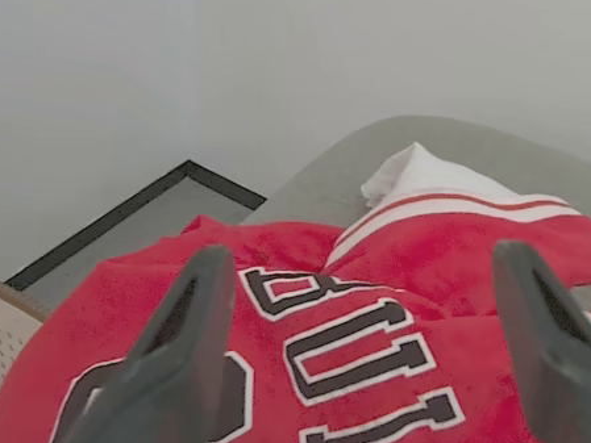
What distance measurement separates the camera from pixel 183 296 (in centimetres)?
9.5

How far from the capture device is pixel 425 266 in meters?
0.272

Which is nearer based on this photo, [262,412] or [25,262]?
[262,412]

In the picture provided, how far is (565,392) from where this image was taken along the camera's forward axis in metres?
0.074

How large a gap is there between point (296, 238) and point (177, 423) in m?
0.244

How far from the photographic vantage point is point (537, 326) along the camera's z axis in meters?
0.081

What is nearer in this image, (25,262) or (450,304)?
(450,304)

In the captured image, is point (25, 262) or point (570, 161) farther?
point (25, 262)

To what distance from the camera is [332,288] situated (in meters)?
0.256

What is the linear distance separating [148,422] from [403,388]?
158 millimetres

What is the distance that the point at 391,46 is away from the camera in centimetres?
64.0

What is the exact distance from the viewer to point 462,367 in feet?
0.701

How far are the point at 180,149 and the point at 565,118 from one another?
521 millimetres

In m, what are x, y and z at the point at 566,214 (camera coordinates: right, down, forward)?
(0.132, -0.003, 0.307)

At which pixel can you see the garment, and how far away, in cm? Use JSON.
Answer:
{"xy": [371, 406], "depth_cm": 22.4}

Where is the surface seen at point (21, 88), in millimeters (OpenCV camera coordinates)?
(-269, -132, 662)

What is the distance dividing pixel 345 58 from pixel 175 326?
0.626 meters

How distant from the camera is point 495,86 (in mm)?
599
